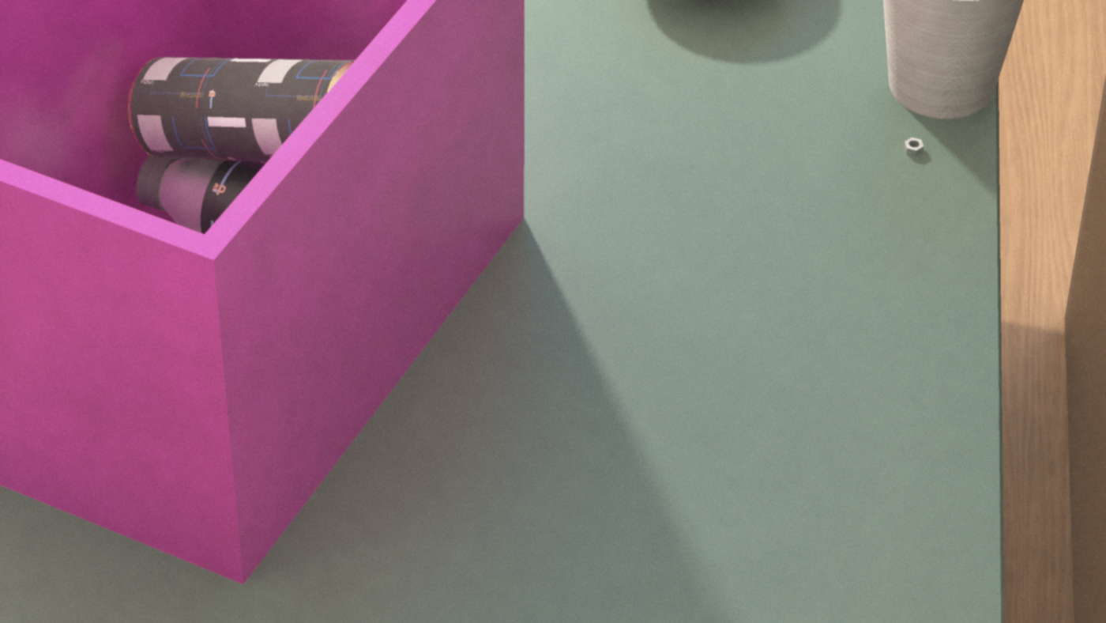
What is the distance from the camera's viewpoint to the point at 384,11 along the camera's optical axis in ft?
5.528

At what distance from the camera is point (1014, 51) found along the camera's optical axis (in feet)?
9.585

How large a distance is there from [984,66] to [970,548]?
329 mm

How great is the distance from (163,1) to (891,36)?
41.2cm

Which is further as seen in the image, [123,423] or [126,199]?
[126,199]

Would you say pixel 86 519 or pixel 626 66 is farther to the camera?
pixel 626 66

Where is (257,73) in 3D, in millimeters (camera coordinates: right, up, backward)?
(-151, 122, -1627)

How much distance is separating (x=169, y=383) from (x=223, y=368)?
40 millimetres

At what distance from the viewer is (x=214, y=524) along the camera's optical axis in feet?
5.060

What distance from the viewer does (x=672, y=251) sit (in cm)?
173.7

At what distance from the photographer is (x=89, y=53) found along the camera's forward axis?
163.9 cm

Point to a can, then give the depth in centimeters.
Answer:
(225, 104), 162.9 centimeters

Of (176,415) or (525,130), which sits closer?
(176,415)

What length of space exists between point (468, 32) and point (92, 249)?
249 millimetres

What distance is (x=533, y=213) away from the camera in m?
1.758

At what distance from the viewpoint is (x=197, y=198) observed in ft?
5.481

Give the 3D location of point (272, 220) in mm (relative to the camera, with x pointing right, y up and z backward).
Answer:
(-128, 41, -1454)

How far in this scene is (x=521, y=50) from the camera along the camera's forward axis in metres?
1.667
